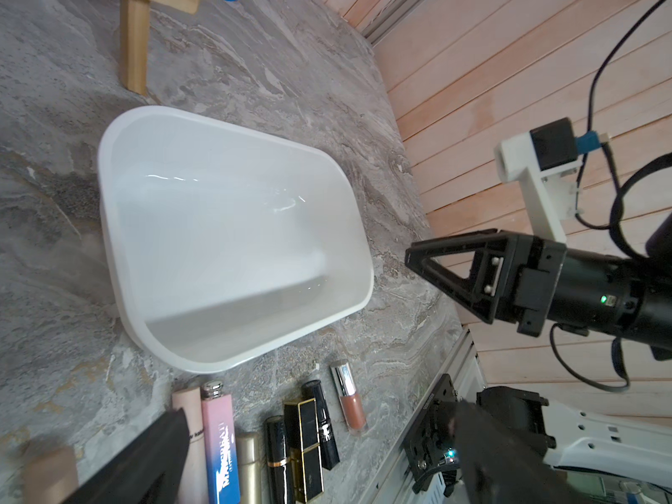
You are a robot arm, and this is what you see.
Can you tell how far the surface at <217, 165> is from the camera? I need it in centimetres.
The depth is 25 cm.
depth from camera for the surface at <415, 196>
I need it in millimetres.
664 mm, roughly.
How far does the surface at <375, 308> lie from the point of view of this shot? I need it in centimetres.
Depth: 41 cm.
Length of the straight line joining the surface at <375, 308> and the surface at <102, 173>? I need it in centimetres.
roughly 35 cm
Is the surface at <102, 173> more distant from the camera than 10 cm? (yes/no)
yes
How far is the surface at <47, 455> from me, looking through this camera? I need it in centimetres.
Depth: 14 cm.
